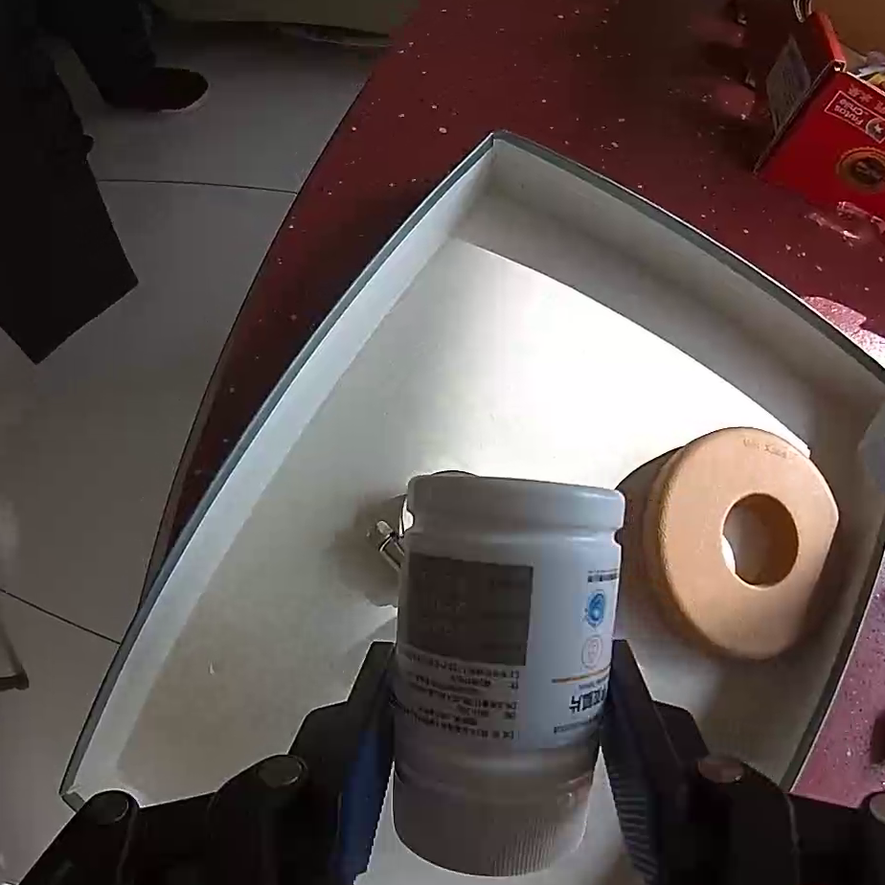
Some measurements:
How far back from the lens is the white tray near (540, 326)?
218mm
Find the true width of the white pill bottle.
36mm
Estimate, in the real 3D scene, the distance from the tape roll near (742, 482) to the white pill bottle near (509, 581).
139mm
